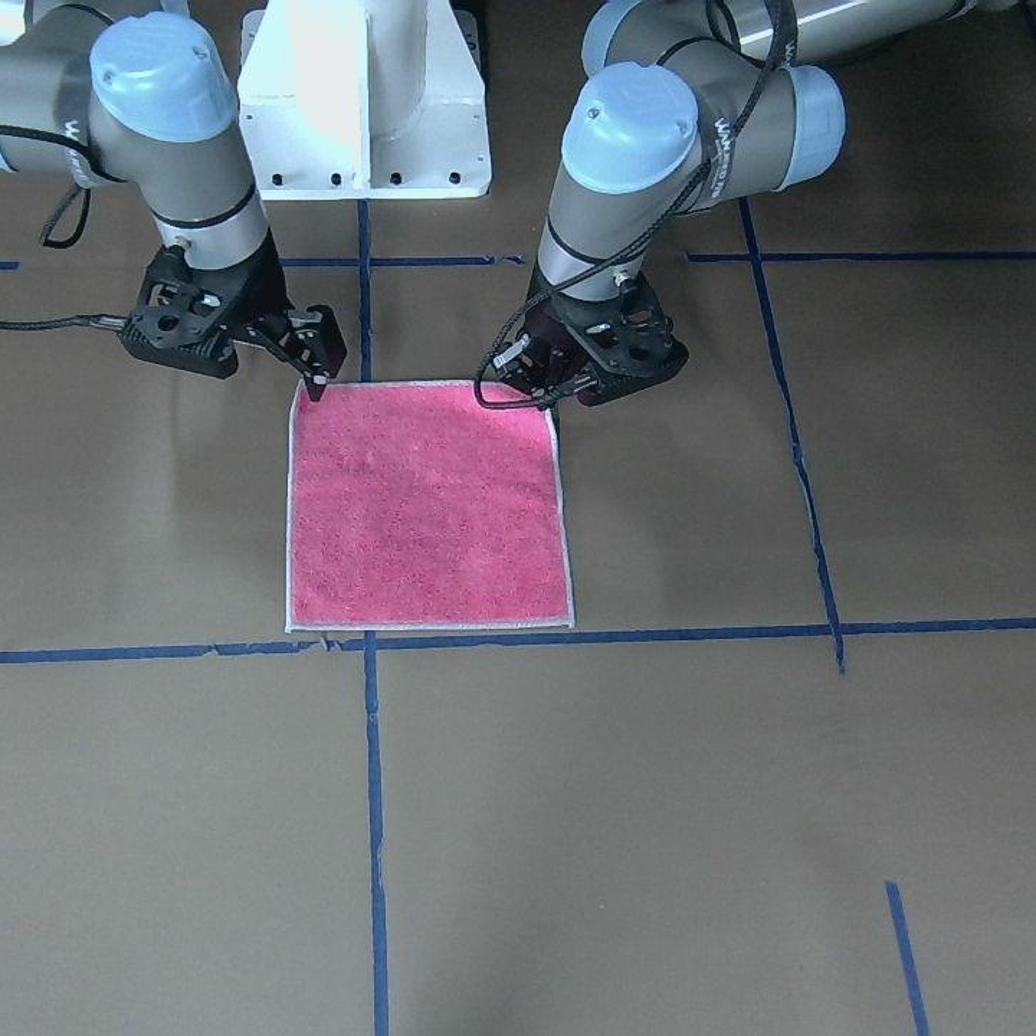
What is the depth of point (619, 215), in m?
0.640
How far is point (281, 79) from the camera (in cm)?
103.9
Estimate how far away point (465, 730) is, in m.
0.809
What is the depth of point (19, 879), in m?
0.750
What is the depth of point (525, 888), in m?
0.758
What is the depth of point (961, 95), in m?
1.129
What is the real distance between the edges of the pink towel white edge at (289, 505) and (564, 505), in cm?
24.6
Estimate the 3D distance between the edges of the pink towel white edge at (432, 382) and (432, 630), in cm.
23.6
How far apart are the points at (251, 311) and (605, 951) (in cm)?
54.8
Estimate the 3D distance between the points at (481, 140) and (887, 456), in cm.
52.6
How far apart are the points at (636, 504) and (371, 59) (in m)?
0.488
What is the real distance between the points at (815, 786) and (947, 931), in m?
0.137
